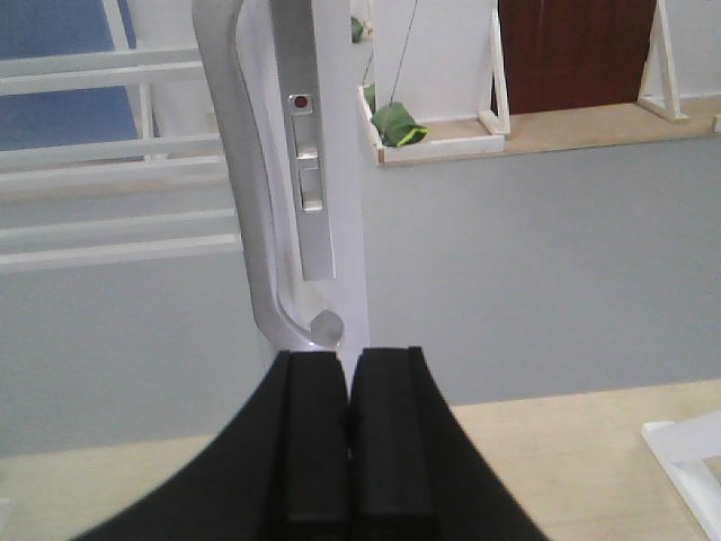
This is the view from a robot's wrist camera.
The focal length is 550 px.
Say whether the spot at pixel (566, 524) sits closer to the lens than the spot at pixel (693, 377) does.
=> yes
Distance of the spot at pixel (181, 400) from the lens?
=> 1.45 m
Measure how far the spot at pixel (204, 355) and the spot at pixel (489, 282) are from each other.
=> 0.93 m
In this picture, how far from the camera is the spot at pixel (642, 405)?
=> 1.32 m
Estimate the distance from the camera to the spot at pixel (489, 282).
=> 1.86 m
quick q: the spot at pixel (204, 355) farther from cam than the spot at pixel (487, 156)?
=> no
